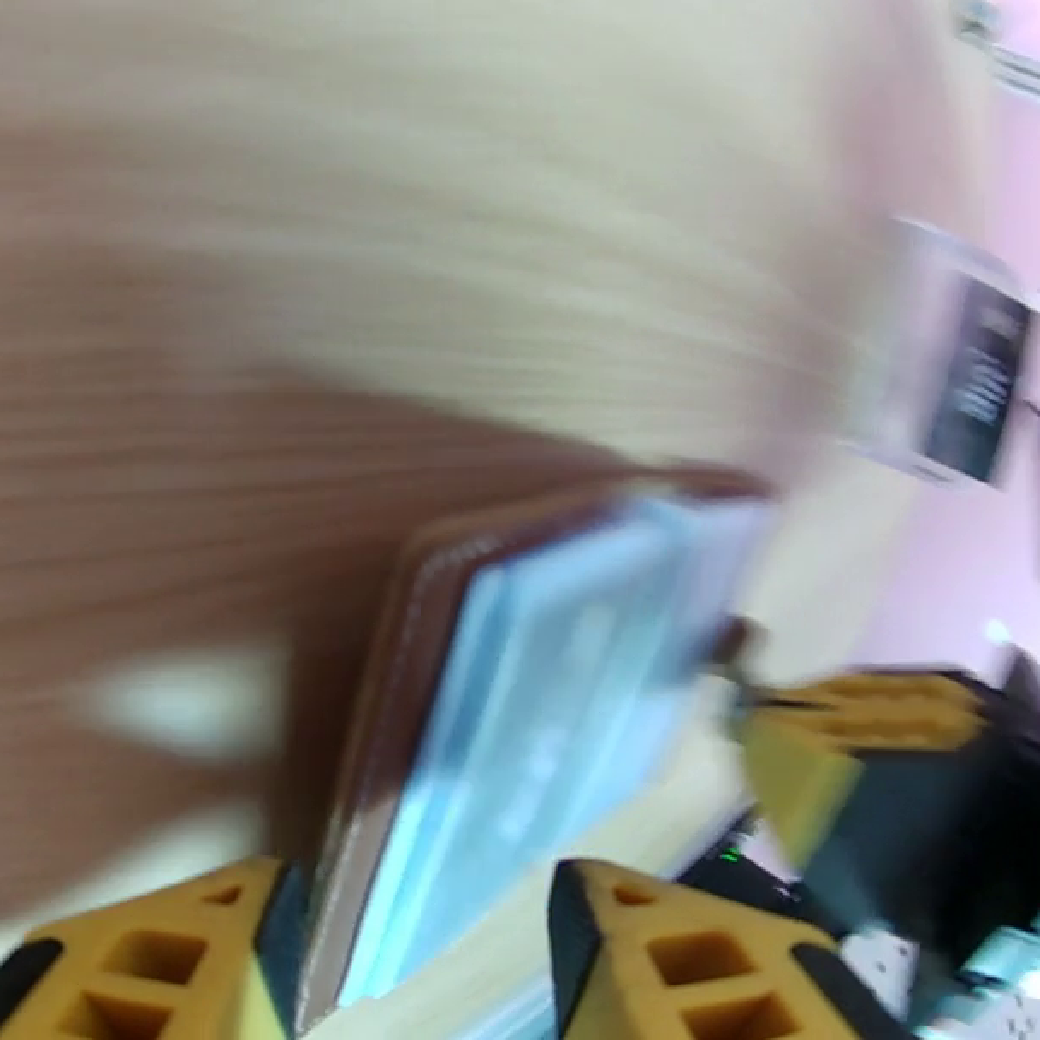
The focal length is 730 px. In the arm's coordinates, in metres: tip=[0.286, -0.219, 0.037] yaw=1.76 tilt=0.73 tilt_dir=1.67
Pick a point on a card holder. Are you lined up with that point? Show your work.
Card holder: pixel (546, 626)
Spot straight below the gripper: (382, 843)
Offset right in the picture ≈ 0.032 m
Offset up in the picture ≈ 0.023 m
Picture right, in the arm's axes = (cos(yaw), sin(yaw)) = (cos(1.76), sin(1.76)) = (-0.188, 0.982)
Picture up, in the arm's axes = (-sin(yaw), cos(yaw)) = (-0.982, -0.188)
Move = offset right × picture right + offset up × picture up = 0.032 × (-0.188, 0.982) + 0.023 × (-0.982, -0.188) = (-0.029, 0.027) m
Target = tip + move = (0.286, -0.219) + (-0.029, 0.027) = (0.257, -0.192) m
Distance to move = √((-0.029)² + 0.027²) = 0.040 m
Lined up (within 0.02 m)? 0.040 ≥ 0.02, so no
